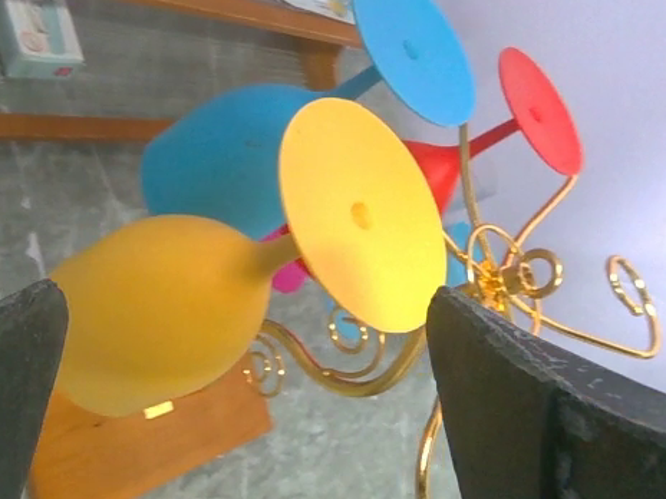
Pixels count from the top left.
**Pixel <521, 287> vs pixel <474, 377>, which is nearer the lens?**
pixel <474, 377>

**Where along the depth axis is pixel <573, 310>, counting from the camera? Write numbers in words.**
eighty-seven centimetres

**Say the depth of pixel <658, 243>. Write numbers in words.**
seventy-nine centimetres

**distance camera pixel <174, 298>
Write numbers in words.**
twenty-two centimetres

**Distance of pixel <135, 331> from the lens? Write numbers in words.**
twenty-three centimetres

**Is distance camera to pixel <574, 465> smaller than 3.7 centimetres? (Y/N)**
N

